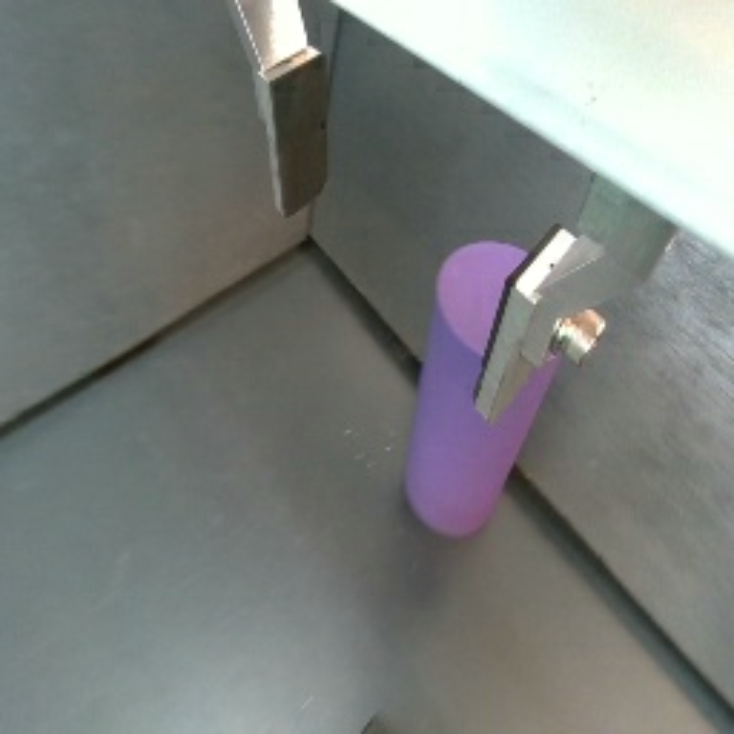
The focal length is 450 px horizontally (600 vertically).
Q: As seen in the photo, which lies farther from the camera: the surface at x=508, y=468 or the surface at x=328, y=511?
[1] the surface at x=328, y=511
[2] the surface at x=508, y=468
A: 1
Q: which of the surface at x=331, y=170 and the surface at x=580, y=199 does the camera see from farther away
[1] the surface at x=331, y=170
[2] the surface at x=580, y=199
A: 1
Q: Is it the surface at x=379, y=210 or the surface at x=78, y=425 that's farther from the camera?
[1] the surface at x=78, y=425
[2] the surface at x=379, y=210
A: 2
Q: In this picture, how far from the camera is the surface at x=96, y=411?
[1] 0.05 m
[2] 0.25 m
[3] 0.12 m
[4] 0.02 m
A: 2
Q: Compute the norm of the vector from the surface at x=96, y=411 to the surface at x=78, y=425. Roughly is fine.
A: 0.01 m
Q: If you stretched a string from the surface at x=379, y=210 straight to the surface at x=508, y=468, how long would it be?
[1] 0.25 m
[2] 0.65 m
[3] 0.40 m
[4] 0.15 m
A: 4
